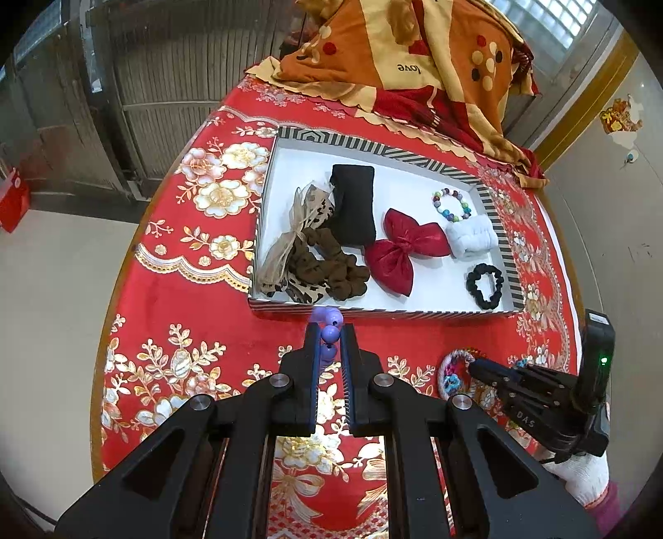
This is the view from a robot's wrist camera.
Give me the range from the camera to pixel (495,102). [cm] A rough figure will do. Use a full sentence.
The estimated depth of pixel (495,102) from the camera is 43 cm.

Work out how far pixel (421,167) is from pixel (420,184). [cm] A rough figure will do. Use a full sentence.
Between pixel (421,167) and pixel (420,184), the distance is 3 cm.

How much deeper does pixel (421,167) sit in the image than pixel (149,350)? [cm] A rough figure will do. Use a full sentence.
Relative to the camera, pixel (421,167) is deeper than pixel (149,350) by 16 cm.

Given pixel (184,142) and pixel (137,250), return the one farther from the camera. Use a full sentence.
Depth comparison of pixel (184,142) and pixel (137,250): the farther is pixel (184,142).

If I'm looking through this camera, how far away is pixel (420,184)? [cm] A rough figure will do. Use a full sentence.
Along the camera's viewing axis, pixel (420,184) is 35 cm out.

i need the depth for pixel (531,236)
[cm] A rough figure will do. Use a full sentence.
Looking through the camera, pixel (531,236) is about 40 cm away.

